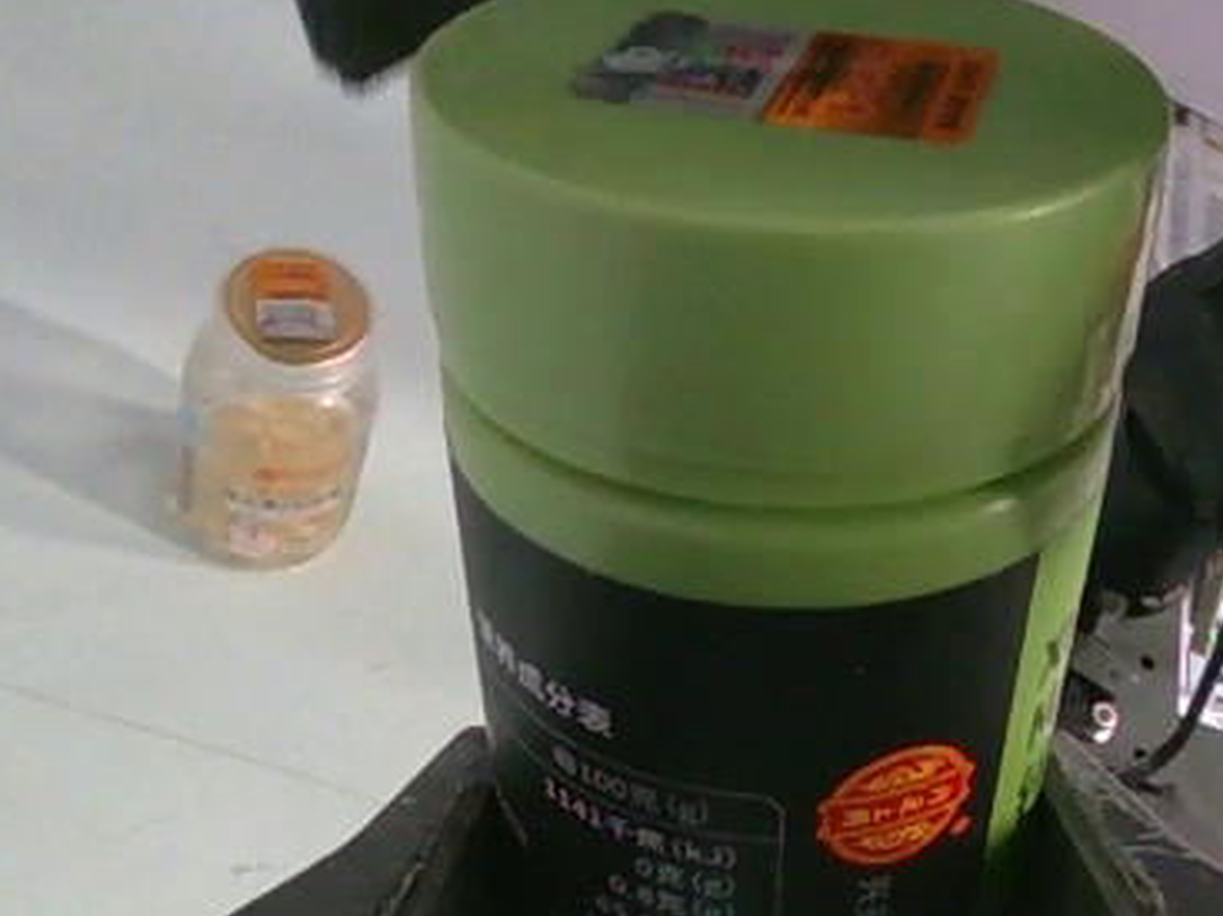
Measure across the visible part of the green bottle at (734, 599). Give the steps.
Real size ≈ 4.4 cm
Opposite edges: (468, 599), (1078, 599)
Apparent size = 1078 - 468 = 610 px
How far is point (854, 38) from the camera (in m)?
0.097
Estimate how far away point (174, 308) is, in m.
0.457
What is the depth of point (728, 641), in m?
0.093
